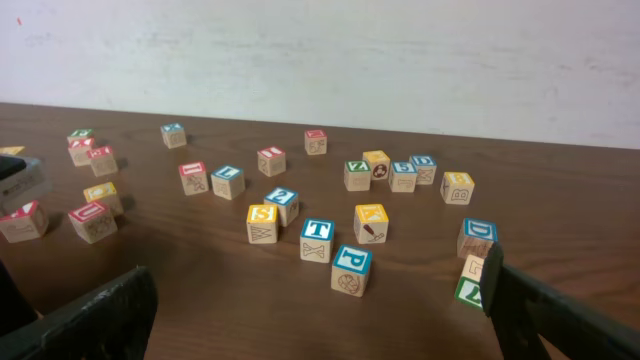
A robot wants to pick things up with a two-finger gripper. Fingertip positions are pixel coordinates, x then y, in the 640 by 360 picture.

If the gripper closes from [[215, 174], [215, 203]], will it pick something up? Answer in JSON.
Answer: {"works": false, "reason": "slips"}

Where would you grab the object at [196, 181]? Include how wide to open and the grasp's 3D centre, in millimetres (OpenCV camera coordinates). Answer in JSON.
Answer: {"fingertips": [[171, 189], [218, 179]], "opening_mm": 60, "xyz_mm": [-161, 7, 429]}

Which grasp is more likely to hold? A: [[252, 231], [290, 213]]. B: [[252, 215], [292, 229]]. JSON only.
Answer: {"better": "B", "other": "too_narrow"}

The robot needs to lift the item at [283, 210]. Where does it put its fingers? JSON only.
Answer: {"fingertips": [[245, 216], [314, 220]]}

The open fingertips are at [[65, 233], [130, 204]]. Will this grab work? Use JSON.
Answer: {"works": true}

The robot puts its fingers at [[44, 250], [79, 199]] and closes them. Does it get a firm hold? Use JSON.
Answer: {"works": false, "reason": "misses"}

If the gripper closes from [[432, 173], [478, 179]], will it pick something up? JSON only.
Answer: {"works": false, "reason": "misses"}

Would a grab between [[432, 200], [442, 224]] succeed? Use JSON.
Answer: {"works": false, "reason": "misses"}

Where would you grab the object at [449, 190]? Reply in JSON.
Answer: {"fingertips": [[430, 193], [479, 199]]}

